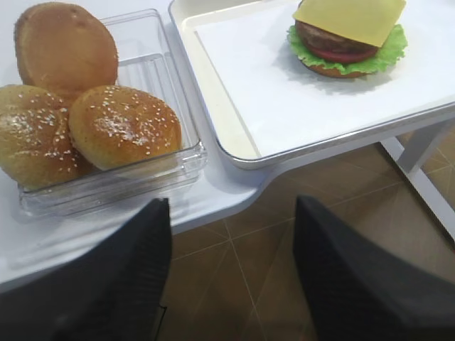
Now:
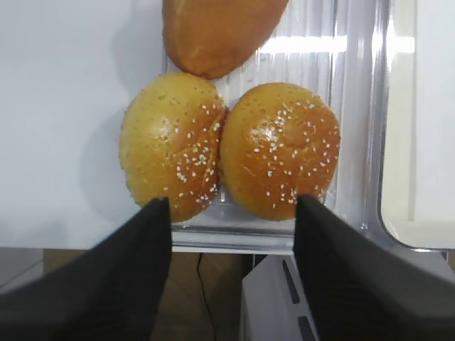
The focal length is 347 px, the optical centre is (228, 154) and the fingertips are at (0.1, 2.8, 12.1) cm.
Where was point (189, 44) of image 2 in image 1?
[36, 68]
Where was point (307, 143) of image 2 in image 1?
[137, 104]
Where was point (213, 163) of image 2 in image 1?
[63, 132]
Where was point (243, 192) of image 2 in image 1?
[90, 139]
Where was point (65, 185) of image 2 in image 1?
out of view
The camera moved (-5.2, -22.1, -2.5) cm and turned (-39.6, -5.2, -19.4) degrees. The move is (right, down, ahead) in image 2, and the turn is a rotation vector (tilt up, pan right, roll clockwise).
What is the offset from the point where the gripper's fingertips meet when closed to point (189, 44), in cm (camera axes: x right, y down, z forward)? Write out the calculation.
Match in image 1: (36, 68)
Lens distortion: small
Without the rotation = (36, 68) rotated by (39.6, 5.2, 19.4) degrees = (77, -414)
Shift in y = -414 − 44 = -458 px
Pixels from centre = -414 − 154 = -568 px
Depth = (focal length × move down − pixels from centre × move ahead) ÷ shift = (347 × (-22.1) − (-568) × (-2.5)) ÷ (-458) = (-7668.7 − 1420) ÷ (-458) = -9088.7 ÷ (-458) = 19.8 cm
Right of the camera = (x − centre x) × depth ÷ focal length = (189 − 228) × 19.8 ÷ 347 = -2.2 cm
Down from the camera = (y − centre y) × depth ÷ focal length = (44 − 154) × 19.8 ÷ 347 = -6.3 cm
Offset = (right, down, depth) − fingertips = (-2.2, -6.3, 19.8) − (0.1, 2.8, 12.1) = (-2.3, -9.1, 7.7) cm
Would the fingertips close on that exact spot? no
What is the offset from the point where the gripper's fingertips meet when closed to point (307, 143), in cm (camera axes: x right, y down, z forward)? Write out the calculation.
Match in image 1: (137, 104)
Lens distortion: small
Without the rotation = (137, 104) rotated by (39.6, 5.2, 19.4) degrees = (221, -261)
Shift in y = -261 − 143 = -404 px
Pixels from centre = -261 − 154 = -415 px
Depth = (focal length × move down − pixels from centre × move ahead) ÷ shift = (347 × (-22.1) − (-415) × (-2.5)) ÷ (-404) = (-7668.7 − 1037.5) ÷ (-404) = -8706.2 ÷ (-404) = 21.6 cm
Right of the camera = (x − centre x) × depth ÷ focal length = (307 − 228) × 21.6 ÷ 347 = 4.9 cm
Down from the camera = (y − centre y) × depth ÷ focal length = (143 − 154) × 21.6 ÷ 347 = -0.7 cm
Offset = (right, down, depth) − fingertips = (4.9, -0.7, 21.6) − (0.1, 2.8, 12.1) = (4.8, -3.5, 9.5) cm
Would the fingertips close on that exact spot? no
